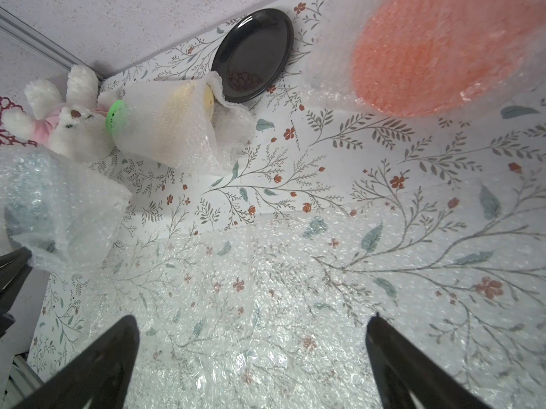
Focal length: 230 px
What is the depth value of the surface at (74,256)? 29.8cm
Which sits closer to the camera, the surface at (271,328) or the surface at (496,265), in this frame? The surface at (496,265)
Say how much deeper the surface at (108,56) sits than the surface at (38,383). 12.6cm
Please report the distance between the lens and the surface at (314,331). 26.0cm
